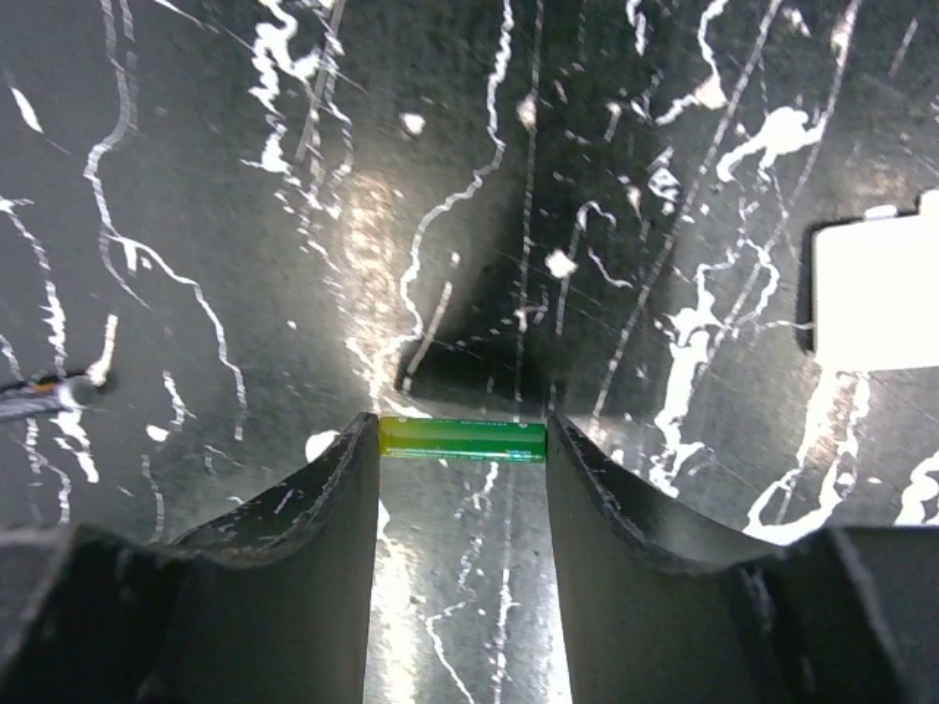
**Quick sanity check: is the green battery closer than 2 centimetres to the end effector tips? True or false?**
True.

